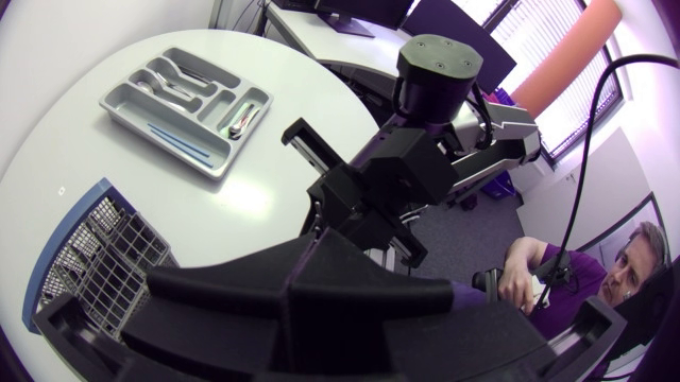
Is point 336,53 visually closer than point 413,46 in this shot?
No

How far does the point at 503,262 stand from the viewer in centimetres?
190.2

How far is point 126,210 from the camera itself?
0.688ft

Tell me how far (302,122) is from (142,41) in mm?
805

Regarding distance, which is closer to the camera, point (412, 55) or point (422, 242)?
point (412, 55)

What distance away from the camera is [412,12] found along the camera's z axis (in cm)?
125.4

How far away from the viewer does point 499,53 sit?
1272 mm

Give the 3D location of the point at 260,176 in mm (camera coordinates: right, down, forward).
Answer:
(-143, 7, 485)

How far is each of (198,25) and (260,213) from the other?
41.84 inches

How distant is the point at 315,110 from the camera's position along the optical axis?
67.5 centimetres

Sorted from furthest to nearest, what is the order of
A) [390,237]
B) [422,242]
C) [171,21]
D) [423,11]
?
[422,242] > [423,11] > [171,21] > [390,237]

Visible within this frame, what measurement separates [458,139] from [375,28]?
1.679 m

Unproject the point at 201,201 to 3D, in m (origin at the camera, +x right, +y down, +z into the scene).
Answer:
(-0.238, 0.052, 0.399)

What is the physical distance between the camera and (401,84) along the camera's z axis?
18.2 centimetres

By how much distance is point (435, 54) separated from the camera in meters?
0.146

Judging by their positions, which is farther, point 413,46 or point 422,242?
point 422,242

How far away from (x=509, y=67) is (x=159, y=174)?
2.088 meters

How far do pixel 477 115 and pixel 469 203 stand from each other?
217.3 cm

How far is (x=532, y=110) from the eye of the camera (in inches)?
59.32

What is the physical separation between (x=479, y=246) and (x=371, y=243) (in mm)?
2226

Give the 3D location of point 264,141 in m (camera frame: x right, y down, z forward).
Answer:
(-0.152, -0.073, 0.537)

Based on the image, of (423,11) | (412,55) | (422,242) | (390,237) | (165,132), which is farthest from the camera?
(422,242)

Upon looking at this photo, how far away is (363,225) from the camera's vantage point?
17.5 centimetres
